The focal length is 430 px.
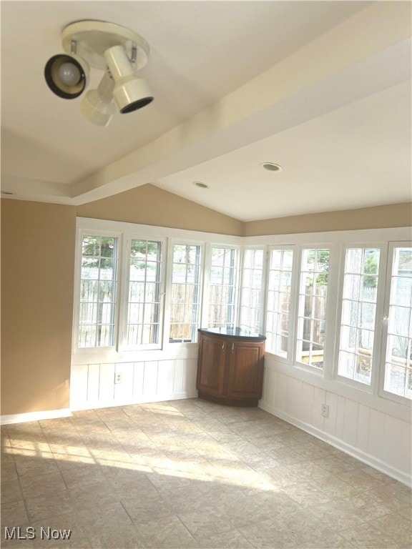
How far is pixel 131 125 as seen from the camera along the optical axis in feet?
8.11

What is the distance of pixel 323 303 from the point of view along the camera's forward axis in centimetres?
467

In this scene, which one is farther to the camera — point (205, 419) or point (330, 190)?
point (205, 419)

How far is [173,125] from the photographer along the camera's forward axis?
2.39 metres

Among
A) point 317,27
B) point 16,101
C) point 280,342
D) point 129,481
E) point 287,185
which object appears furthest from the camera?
point 280,342

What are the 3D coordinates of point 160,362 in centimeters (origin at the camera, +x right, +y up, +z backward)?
(-58, -112, -552)

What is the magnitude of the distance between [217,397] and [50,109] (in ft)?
13.3

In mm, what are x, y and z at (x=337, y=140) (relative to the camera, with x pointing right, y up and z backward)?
(896, 915, -2969)

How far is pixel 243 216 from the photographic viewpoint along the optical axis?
5.81 m

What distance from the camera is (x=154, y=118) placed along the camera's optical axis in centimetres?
232

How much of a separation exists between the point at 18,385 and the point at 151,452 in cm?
167

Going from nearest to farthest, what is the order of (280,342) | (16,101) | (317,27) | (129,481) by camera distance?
(317,27), (16,101), (129,481), (280,342)

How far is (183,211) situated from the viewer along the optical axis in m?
5.59

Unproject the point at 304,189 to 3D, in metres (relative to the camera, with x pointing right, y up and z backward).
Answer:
(0.95, 0.82, -4.20)

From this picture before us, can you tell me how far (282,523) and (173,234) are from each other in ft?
11.4

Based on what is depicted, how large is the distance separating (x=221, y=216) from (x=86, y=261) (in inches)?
75.5

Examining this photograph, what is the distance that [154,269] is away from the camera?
215 inches

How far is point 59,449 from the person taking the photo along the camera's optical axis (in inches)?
156

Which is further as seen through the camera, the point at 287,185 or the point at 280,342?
the point at 280,342

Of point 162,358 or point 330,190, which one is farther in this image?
point 162,358

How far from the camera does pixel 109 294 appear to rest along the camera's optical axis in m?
5.16

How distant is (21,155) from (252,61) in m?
2.34

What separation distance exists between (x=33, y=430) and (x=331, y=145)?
3828 millimetres
